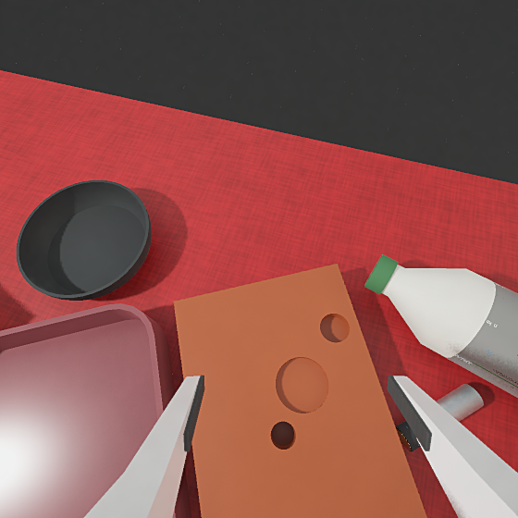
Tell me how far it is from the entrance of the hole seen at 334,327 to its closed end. 1.0 cm
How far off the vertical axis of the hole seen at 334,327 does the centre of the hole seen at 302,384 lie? 4.9 cm
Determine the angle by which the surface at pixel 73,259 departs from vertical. 90 degrees
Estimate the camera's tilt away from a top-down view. 24 degrees
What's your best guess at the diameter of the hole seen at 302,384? 3.9 cm
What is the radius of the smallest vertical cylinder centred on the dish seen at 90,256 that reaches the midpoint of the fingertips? 22.4 cm
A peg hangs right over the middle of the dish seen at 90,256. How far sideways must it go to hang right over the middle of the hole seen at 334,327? 23.4 cm
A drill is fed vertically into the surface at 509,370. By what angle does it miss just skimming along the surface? 32 degrees
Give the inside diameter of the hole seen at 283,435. 1.7 cm
